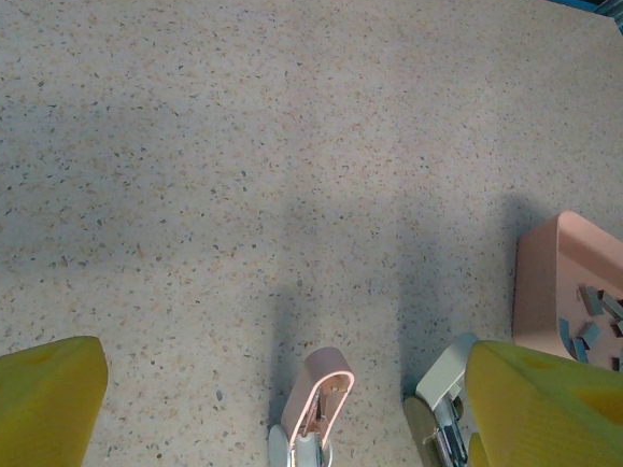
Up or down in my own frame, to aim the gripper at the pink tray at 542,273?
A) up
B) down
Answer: B
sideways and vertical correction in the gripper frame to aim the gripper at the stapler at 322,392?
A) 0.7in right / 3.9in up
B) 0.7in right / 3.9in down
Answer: B
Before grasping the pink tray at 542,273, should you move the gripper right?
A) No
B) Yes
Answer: B
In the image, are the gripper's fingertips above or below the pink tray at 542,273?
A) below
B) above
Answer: A
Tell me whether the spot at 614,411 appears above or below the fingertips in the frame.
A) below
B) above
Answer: A
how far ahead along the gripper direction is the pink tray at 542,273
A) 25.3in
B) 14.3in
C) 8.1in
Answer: C
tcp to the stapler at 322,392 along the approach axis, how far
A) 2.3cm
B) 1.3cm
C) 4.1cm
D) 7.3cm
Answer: D
